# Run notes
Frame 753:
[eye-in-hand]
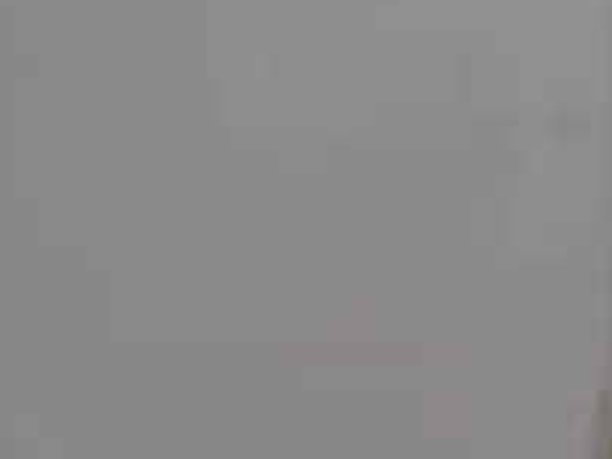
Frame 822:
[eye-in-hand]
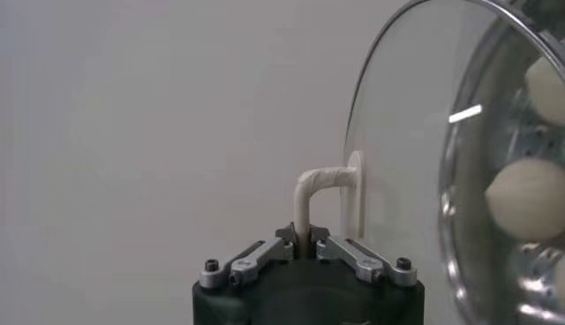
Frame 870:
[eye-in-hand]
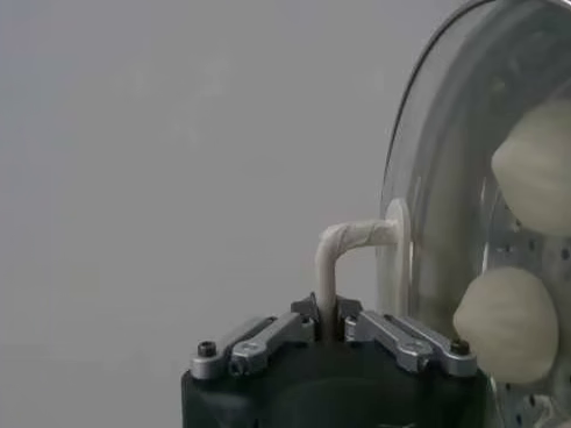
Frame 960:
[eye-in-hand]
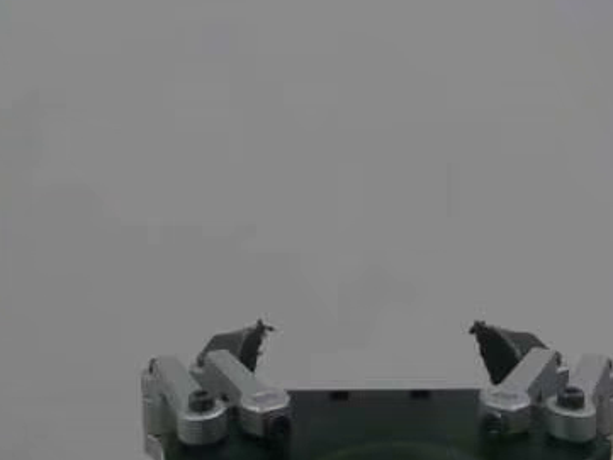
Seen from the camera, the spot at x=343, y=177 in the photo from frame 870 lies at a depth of 20.8 in.
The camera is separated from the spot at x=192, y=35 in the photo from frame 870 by 22.1 in.
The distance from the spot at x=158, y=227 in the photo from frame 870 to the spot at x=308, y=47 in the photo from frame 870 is 13.3 in.
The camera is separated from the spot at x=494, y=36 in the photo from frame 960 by 21.5 in.
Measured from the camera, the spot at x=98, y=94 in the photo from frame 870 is 20.8 in away.
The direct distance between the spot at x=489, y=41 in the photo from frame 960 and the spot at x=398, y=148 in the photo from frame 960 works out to 5.7 in.
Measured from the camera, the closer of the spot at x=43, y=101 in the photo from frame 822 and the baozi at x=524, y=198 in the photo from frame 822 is the baozi at x=524, y=198 in the photo from frame 822.
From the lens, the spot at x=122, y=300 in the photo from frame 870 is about 19.0 in away.
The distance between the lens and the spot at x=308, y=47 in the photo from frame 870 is 22.4 in.
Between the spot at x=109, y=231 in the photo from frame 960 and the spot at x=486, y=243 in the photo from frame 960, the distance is 14.3 in.
